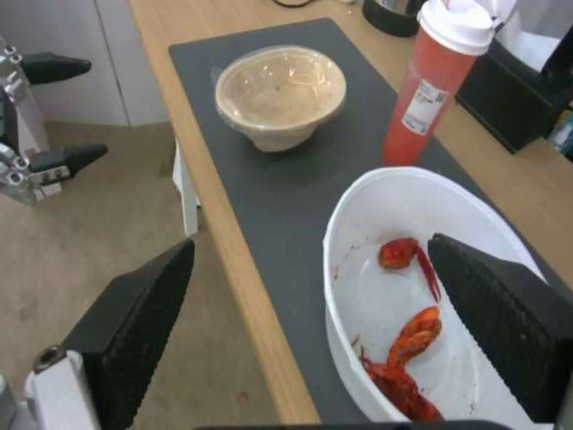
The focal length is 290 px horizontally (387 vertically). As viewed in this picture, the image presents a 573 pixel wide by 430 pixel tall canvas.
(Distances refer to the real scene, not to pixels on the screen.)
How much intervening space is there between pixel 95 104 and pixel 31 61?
1.361 metres

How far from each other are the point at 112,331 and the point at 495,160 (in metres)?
0.659

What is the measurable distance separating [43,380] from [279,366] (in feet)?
0.917

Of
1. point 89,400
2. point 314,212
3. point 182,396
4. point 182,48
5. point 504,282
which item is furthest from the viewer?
point 182,396

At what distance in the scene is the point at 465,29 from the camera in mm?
333

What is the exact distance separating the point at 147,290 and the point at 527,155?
0.724 m

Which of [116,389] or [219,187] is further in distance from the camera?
[219,187]

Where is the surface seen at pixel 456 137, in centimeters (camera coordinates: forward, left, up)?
(56.3, -33.3, 11.9)

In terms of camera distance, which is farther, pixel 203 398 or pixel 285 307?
pixel 203 398

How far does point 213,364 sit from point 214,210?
83.2 centimetres

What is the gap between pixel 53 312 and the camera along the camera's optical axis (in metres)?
1.071

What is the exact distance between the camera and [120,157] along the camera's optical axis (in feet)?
4.732

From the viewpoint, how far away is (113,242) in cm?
123.7

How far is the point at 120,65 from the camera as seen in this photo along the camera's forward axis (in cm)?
135.5

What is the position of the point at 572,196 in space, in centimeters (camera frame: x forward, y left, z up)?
(53.6, -53.6, 3.2)

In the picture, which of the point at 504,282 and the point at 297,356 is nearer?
the point at 504,282

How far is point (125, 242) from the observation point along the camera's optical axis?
1247 mm

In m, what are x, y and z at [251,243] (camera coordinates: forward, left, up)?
(0.386, 0.048, -0.026)

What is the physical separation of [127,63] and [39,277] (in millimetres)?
793

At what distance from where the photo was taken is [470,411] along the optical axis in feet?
1.033

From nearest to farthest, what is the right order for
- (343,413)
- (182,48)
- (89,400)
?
(89,400) → (343,413) → (182,48)

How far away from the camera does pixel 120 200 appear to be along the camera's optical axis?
1334 millimetres

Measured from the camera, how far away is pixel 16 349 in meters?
1.004
